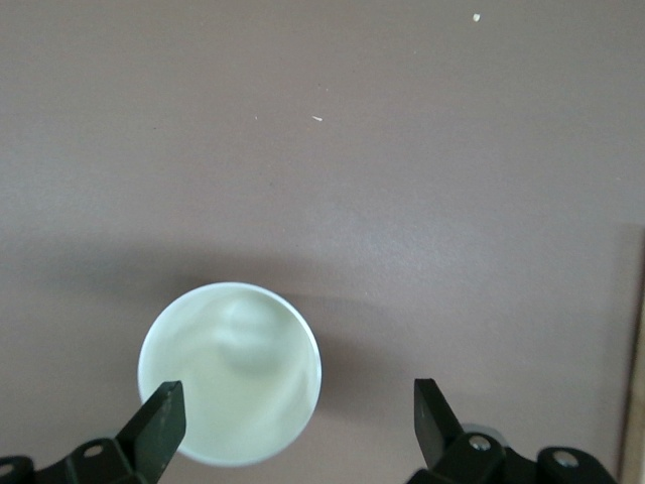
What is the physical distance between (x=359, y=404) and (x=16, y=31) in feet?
1.05

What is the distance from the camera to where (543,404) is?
24.4 centimetres

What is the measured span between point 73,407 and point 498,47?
0.35 metres

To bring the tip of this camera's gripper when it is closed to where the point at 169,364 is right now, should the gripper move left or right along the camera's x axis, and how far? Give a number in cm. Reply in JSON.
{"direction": "left", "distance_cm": 6.7}

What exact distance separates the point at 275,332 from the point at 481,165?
0.17 metres

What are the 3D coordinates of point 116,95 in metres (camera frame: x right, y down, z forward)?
(-0.133, -0.095, 0.247)

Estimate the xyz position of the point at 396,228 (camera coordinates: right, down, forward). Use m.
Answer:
(0.045, -0.010, 0.248)

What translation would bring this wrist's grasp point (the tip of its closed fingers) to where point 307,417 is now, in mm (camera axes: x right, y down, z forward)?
(3, 20, 14)

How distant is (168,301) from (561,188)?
10.31 inches

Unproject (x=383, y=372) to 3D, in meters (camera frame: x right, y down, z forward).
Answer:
(0.036, 0.080, 0.243)

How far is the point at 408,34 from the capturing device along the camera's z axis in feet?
0.84

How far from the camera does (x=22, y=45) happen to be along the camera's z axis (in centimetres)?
24.6

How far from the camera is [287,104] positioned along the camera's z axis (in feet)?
0.82

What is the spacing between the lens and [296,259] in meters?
0.24

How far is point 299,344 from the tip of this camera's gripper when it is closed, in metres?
0.07

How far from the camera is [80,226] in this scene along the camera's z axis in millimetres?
242

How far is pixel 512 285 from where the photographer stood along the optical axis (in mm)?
248

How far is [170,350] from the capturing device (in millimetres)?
196

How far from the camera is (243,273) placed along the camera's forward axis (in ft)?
0.80

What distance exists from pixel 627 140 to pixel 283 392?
0.893 ft

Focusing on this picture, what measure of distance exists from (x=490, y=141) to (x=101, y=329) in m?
0.27

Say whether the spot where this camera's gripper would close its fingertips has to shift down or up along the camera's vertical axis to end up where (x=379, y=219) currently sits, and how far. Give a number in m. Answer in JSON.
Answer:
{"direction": "up", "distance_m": 0.075}
